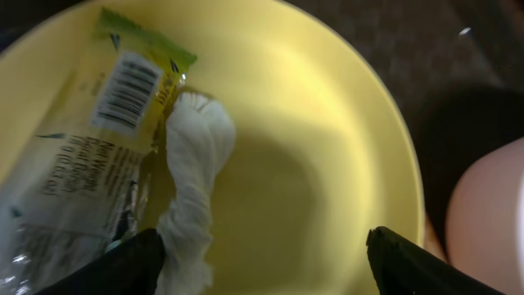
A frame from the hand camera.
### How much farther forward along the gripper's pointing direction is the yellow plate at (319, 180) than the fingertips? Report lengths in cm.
3.9

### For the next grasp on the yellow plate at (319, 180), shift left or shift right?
right

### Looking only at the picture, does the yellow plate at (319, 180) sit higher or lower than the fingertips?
higher

